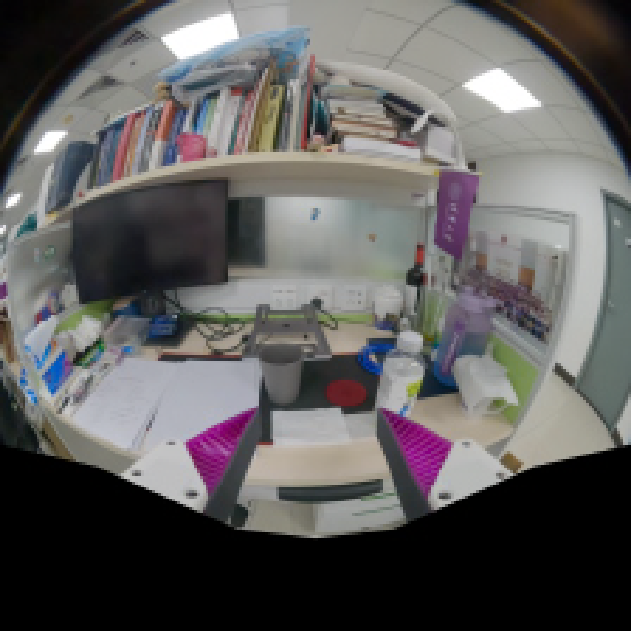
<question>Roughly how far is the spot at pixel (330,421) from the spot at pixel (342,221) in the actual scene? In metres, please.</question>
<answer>0.60</answer>
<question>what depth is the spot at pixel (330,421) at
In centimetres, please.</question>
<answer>42</answer>
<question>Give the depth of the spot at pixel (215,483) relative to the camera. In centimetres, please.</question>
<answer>7</answer>
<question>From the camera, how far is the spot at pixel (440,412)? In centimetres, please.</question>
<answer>43</answer>
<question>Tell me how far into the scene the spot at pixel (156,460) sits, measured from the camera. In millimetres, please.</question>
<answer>69</answer>
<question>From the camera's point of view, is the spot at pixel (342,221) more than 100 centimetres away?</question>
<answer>no</answer>
